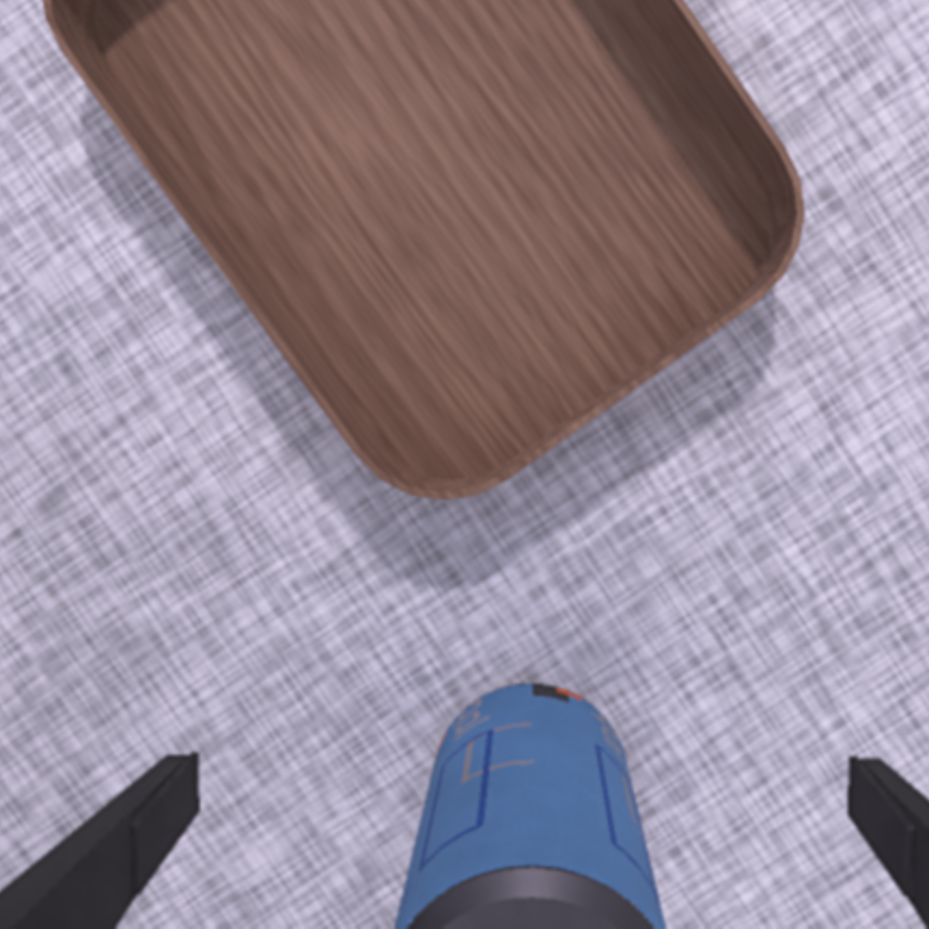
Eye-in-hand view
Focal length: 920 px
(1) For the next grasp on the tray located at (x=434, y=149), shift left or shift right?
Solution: left
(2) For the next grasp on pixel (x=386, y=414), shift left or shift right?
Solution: left
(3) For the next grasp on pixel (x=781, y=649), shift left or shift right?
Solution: right
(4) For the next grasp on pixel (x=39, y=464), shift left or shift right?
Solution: left
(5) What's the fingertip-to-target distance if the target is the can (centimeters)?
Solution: 9.0
